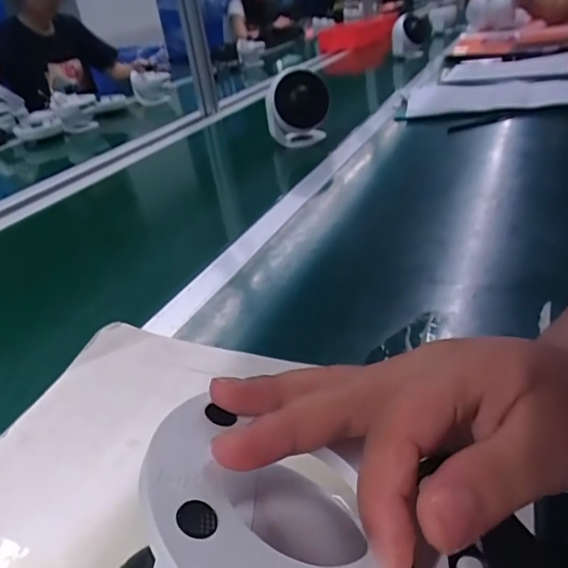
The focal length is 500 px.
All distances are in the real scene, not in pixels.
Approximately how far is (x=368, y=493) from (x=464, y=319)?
1.038ft

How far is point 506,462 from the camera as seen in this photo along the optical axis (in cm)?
14.1

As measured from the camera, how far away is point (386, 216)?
1.989 ft

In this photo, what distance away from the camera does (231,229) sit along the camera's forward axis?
4.885 feet

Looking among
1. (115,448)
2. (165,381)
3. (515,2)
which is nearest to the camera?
(115,448)

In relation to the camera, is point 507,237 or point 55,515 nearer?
point 55,515

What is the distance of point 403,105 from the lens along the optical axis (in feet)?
3.45

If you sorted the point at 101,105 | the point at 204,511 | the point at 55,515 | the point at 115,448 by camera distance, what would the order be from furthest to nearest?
the point at 101,105, the point at 115,448, the point at 55,515, the point at 204,511

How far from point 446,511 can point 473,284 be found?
35.7 centimetres

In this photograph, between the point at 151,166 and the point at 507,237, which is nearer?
the point at 507,237

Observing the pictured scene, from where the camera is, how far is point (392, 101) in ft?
3.46

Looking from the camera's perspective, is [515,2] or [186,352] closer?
[186,352]

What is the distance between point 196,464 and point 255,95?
1.26 m

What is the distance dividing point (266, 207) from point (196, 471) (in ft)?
4.39

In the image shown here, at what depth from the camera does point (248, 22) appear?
8.452 ft

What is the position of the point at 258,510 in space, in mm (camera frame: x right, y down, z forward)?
(-8, 70, 156)

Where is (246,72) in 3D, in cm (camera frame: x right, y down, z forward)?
(-14.5, -82.5, 195.2)

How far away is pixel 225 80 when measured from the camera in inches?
78.78

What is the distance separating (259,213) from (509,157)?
2.761 feet

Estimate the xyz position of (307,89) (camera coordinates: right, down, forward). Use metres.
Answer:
(0.042, -0.354, 0.910)

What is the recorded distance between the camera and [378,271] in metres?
0.51

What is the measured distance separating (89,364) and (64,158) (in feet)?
3.61

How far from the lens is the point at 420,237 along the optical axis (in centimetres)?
54.1
